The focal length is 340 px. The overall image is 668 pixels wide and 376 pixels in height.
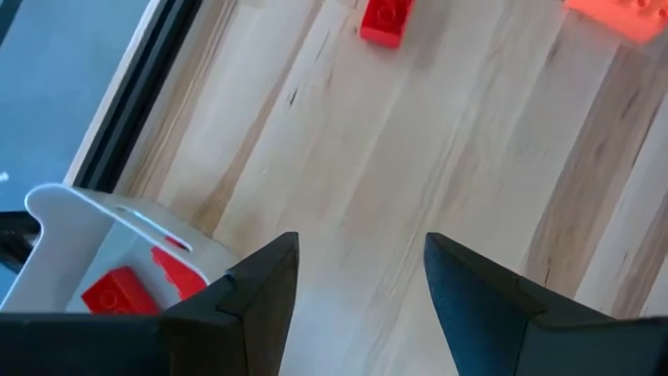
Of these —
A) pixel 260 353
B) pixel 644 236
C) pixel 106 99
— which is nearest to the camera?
pixel 260 353

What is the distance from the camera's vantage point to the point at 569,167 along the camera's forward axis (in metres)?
0.251

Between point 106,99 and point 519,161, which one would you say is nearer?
point 519,161

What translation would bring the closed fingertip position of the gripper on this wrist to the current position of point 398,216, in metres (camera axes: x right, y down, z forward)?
(0.037, 0.001, 0.151)

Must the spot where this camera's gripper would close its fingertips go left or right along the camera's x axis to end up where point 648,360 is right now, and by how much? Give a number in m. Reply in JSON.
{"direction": "right", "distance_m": 0.028}

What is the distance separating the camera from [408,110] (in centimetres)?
26.4

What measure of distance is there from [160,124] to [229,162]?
6.9 centimetres

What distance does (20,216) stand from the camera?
0.286 m

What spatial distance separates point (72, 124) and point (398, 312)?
139.3 cm

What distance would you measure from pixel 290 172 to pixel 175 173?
0.097m

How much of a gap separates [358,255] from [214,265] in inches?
4.16

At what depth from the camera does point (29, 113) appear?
1.205 meters

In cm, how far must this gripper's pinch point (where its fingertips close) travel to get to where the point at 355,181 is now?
15.8

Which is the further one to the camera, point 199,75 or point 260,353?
point 199,75

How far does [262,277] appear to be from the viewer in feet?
0.240

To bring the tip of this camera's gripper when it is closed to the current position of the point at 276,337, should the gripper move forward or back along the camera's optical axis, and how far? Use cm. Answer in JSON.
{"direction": "back", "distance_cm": 3.3}

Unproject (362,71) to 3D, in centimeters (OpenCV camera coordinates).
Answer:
(2.1, -9.5, 26.9)

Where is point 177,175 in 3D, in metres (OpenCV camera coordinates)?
(-0.131, -0.013, 0.278)

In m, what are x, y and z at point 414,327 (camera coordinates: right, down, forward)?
(0.059, 0.103, 0.255)

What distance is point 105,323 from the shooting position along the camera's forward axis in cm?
3.5

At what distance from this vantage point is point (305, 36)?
0.275 meters

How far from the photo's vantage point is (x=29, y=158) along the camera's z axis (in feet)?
3.938

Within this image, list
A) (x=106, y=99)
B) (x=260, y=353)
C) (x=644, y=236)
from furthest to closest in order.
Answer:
(x=106, y=99)
(x=644, y=236)
(x=260, y=353)

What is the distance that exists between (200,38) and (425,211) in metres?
0.234

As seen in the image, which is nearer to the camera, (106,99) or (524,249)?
(524,249)

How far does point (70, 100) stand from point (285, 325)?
148.9cm

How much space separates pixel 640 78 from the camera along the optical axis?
0.818 feet
